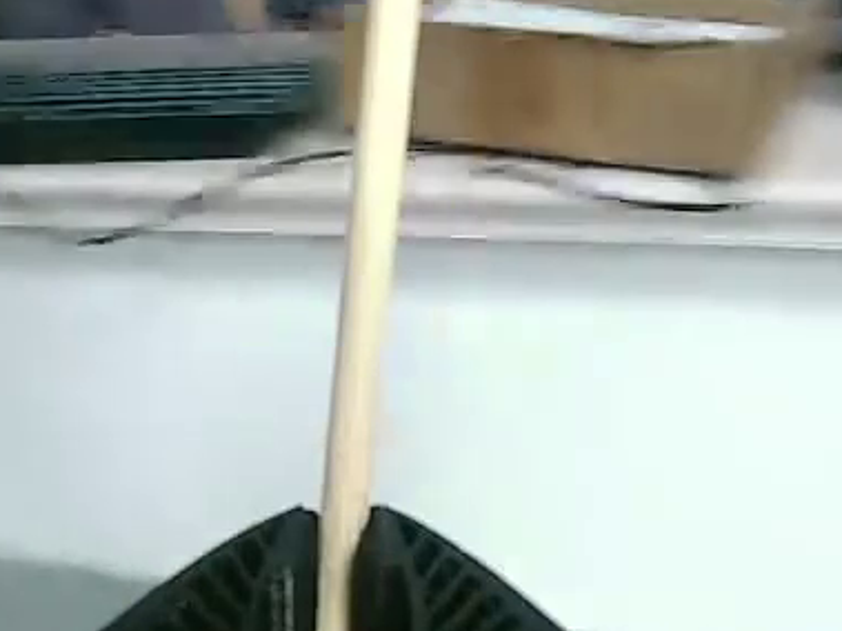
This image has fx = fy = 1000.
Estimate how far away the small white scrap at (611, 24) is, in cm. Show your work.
True size ≈ 13.5 cm
Edges: (434, 4), (768, 42)
Size in the image = √((768 − 434)² + (42 − 4)²) = 336 px
Distance = focal length × true size / size in the image = 1000 × 13.5 / 336 = 40.2 cm
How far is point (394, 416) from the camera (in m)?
0.511
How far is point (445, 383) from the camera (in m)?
0.493
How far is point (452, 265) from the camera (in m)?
0.462
